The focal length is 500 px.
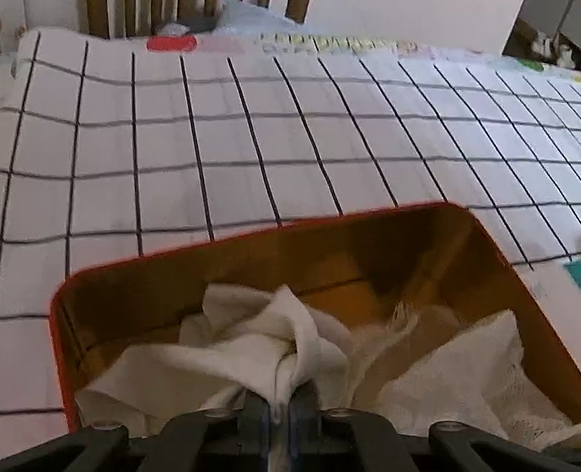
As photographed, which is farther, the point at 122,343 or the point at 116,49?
the point at 116,49

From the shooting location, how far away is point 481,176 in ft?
1.128

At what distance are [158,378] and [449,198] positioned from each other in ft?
0.754

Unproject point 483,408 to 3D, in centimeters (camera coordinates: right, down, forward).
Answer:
(6.8, 5.9, 15.8)

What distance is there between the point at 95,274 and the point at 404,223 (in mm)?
133

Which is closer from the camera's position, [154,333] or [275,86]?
[154,333]

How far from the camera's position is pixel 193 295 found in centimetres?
20.1

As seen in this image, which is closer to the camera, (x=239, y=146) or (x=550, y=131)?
(x=239, y=146)

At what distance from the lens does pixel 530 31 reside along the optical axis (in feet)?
8.232

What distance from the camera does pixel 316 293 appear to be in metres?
0.240

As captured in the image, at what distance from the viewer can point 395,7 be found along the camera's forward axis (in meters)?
1.155

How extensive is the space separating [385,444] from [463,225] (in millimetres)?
154

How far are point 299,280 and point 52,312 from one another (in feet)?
0.365

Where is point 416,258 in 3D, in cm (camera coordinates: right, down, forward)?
(6.2, 1.1, 24.5)

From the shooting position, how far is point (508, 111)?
1.366ft

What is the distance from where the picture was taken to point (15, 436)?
0.577ft

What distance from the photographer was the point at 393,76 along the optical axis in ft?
1.347

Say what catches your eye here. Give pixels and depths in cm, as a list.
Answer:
- checked tablecloth [215, 144]: 31.4 cm
- red-rimmed tin [95, 291]: 17.3 cm
